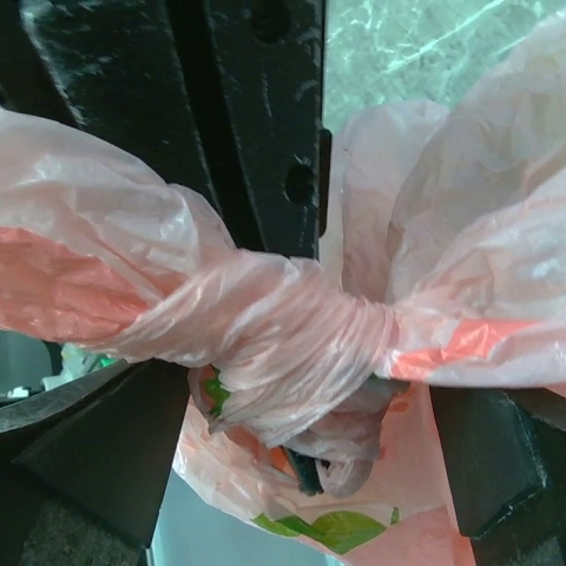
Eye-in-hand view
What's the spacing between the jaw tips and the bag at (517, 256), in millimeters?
70 mm

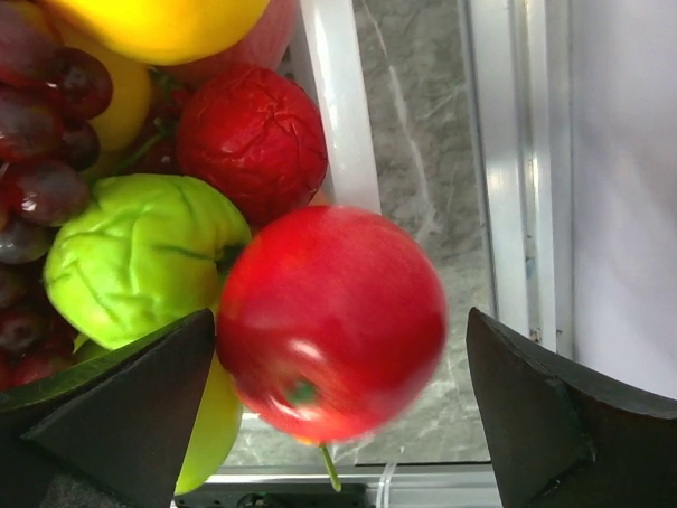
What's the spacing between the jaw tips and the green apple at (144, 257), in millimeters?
65 mm

